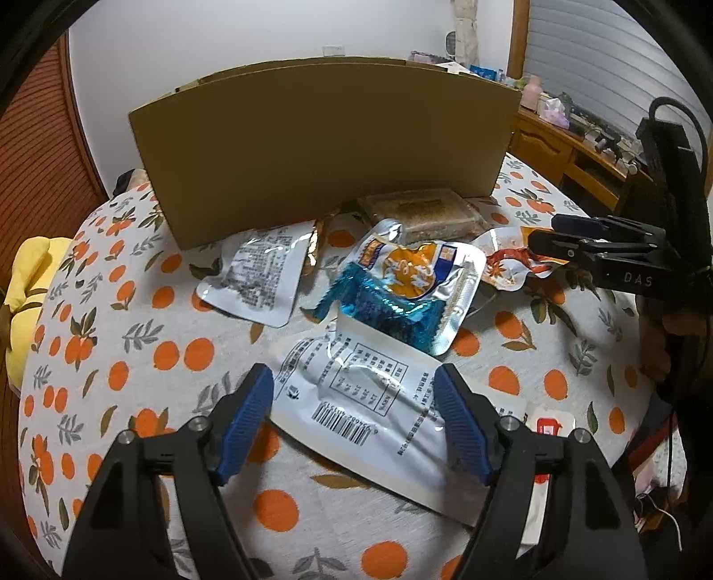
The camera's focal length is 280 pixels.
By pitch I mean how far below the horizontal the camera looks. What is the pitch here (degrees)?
50
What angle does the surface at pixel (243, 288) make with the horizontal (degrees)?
44
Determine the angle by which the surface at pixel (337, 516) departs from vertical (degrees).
90
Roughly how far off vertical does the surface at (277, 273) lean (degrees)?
63
